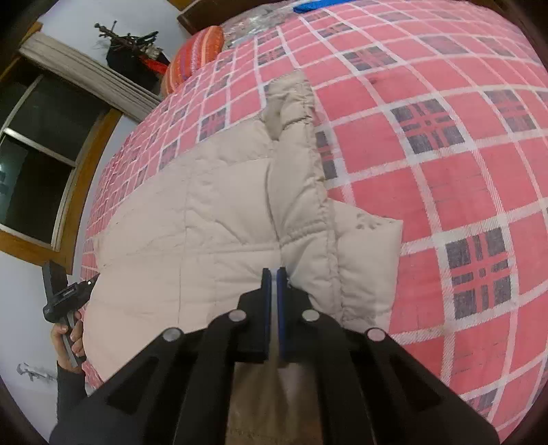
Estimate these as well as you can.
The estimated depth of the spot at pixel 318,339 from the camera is 6 cm.
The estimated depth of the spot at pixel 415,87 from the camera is 11 cm.
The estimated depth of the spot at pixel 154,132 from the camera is 37 cm.
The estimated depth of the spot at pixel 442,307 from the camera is 7 cm.
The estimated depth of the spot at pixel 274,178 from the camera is 14 cm.
